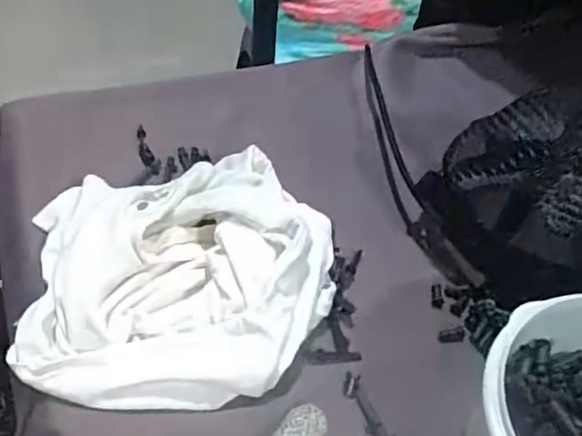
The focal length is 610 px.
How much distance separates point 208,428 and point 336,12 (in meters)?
0.814

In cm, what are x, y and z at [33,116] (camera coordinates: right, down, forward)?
(-23.7, -9.2, 54.4)

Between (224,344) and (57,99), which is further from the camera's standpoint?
(57,99)

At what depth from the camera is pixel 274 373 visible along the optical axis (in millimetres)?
358

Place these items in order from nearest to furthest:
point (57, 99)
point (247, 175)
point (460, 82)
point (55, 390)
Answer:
point (55, 390), point (247, 175), point (57, 99), point (460, 82)

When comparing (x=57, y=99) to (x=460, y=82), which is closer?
(x=57, y=99)

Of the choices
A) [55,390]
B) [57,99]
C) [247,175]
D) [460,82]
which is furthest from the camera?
[460,82]

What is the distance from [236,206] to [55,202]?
14.2 cm

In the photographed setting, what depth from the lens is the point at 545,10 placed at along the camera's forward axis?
2.019 ft

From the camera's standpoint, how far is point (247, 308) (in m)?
0.363

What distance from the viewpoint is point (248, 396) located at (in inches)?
14.21

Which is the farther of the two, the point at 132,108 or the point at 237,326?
the point at 132,108

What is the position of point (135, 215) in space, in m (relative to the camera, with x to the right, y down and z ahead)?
(-0.103, -0.001, 0.392)

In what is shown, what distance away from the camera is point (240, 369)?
35.3 centimetres

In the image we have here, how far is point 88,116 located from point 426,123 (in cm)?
33.1

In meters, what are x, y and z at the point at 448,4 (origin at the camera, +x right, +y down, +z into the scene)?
(0.155, -0.213, 0.660)

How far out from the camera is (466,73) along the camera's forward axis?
2.124 ft

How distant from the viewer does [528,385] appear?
334 mm

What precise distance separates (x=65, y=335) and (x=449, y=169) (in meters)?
0.286

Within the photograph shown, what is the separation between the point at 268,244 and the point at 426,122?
30.4 cm

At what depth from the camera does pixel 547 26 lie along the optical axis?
618 millimetres

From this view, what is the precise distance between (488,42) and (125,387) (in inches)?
19.61

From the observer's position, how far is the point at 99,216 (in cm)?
39.9
